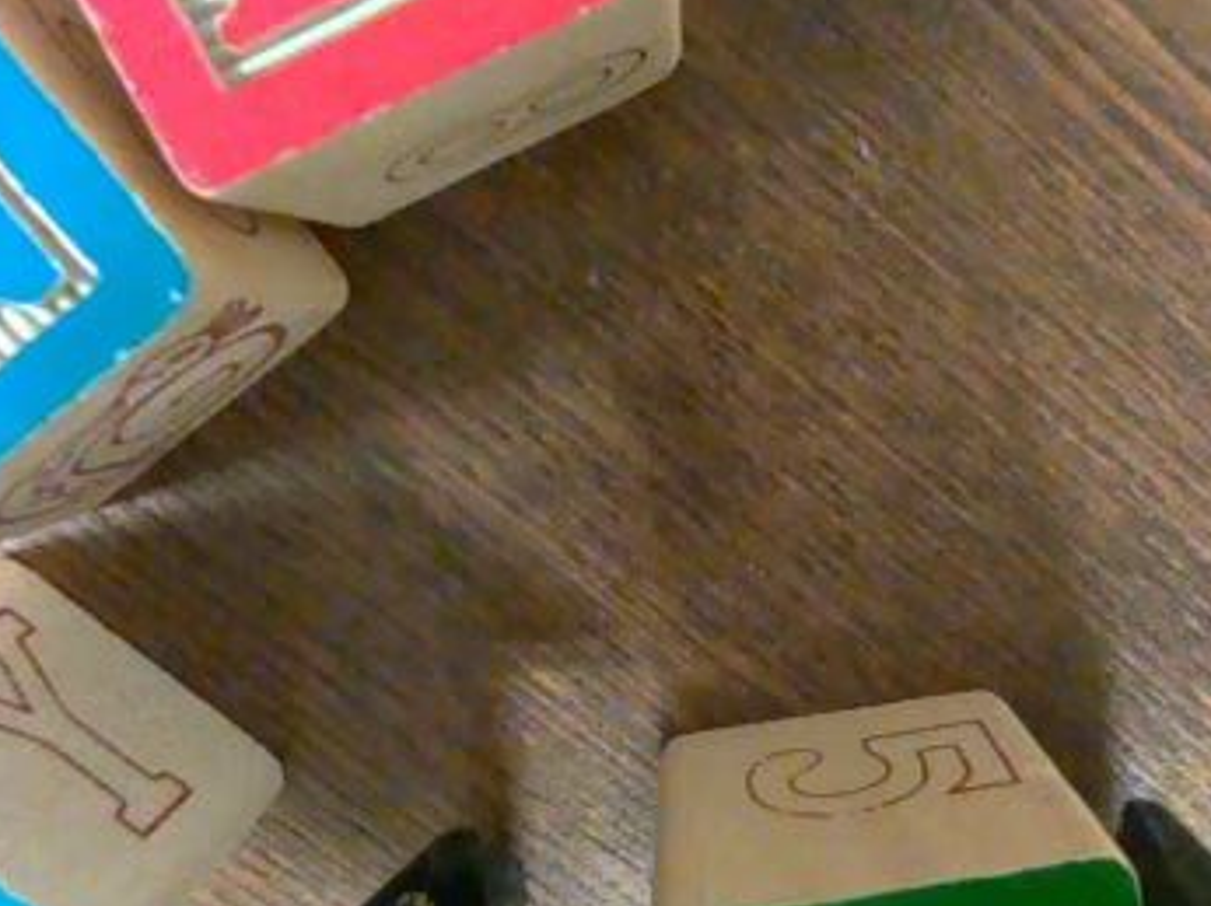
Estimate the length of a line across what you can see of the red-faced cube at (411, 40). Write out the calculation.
Actual size ≈ 3.4 cm
Edges: (106, 40), (677, 40)
Apparent size = 677 − 106 = 571 px
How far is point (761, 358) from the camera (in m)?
0.094
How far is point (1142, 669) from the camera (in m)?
0.100
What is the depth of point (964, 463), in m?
0.096
